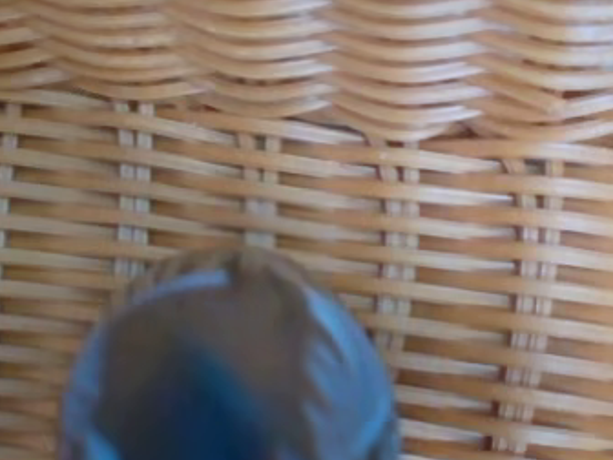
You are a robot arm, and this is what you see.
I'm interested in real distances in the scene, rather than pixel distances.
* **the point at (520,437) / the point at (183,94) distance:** 7.8 cm
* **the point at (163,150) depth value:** 18.7 cm
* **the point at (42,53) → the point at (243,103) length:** 3.4 cm
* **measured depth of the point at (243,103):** 18.4 cm
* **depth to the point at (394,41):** 16.3 cm
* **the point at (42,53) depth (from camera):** 17.9 cm
